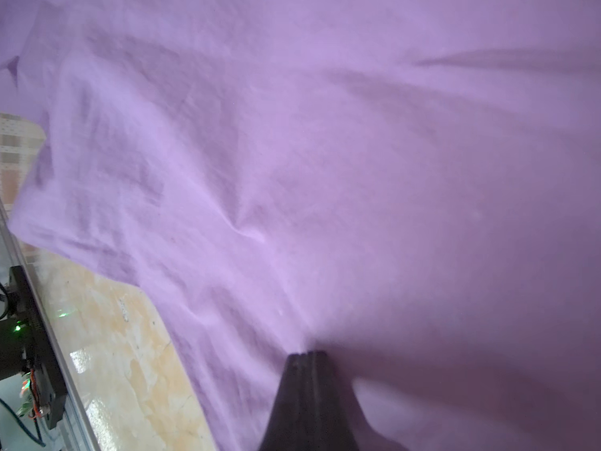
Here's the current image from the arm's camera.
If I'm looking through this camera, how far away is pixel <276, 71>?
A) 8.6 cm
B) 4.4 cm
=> A) 8.6 cm
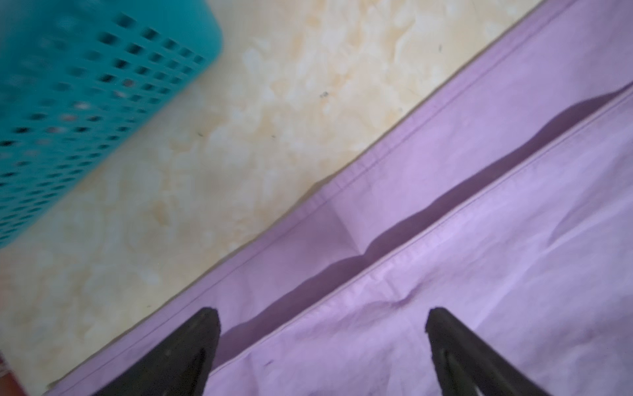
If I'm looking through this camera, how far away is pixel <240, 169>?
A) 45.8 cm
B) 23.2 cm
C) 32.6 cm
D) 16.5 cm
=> D) 16.5 cm
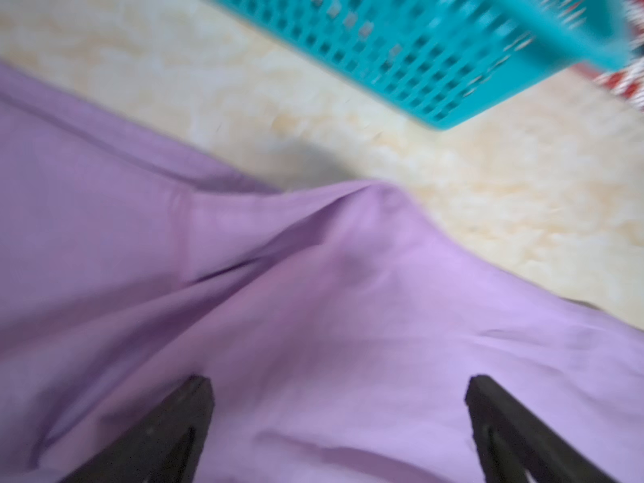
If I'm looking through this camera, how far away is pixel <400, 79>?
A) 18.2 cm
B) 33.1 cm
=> A) 18.2 cm
